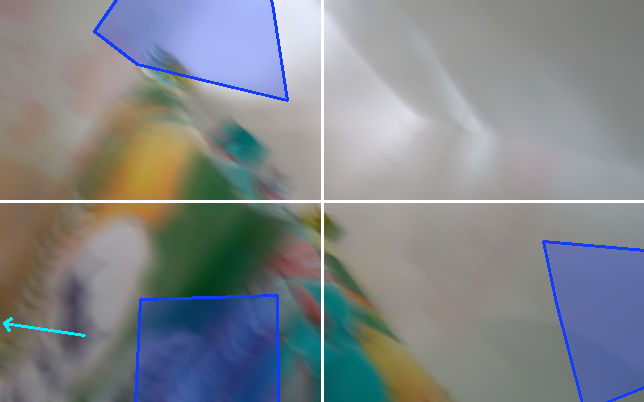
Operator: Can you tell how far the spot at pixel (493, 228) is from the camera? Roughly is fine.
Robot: Maybe 15 centimeters.
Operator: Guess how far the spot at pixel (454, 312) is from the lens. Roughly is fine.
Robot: I'd estimate 15 centimeters.
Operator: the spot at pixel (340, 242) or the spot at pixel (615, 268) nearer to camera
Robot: The spot at pixel (615, 268).
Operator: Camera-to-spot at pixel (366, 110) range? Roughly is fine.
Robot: The camera is 19 centimeters from the spot at pixel (366, 110).
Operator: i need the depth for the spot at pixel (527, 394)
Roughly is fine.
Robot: 13 centimeters.
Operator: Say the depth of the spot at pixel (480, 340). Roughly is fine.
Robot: 14 centimeters, roughly.
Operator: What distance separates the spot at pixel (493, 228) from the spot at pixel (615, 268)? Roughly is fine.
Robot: 4 centimeters or so.
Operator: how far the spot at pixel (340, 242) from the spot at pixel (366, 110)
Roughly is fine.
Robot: roughly 7 centimeters
